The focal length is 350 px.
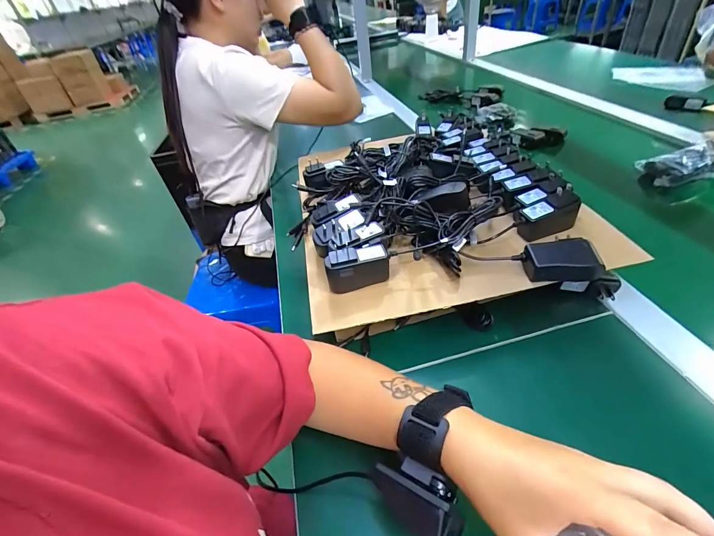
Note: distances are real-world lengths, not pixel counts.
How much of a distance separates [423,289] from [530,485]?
233 millimetres

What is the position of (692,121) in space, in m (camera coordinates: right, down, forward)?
(0.774, -0.338, 0.802)

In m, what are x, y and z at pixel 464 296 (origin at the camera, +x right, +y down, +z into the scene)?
(0.119, 0.031, 0.384)

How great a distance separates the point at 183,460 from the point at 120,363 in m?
0.067

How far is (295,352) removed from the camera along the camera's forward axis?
316 millimetres

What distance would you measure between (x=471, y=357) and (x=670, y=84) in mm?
1118

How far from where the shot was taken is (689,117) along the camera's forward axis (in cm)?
80.3

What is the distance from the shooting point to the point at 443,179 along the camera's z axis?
1.550 feet

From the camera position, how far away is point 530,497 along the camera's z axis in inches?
7.51

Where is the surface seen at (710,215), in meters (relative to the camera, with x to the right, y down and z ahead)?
(0.600, -0.089, 0.590)

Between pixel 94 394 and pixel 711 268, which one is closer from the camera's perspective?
pixel 94 394

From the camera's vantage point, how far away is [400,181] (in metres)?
0.471

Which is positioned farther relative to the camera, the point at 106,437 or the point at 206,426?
the point at 206,426

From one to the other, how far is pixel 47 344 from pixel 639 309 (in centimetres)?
54.3

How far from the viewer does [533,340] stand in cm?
40.9

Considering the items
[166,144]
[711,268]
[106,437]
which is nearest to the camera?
[106,437]

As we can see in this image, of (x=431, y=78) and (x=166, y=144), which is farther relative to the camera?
(x=431, y=78)

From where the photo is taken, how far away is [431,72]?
2043 millimetres

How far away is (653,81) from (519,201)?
95.8cm

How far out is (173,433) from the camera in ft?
0.653

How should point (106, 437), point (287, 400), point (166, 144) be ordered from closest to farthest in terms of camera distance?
point (106, 437)
point (287, 400)
point (166, 144)

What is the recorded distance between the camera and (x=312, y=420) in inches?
13.07

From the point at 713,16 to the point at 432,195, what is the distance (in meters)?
1.021
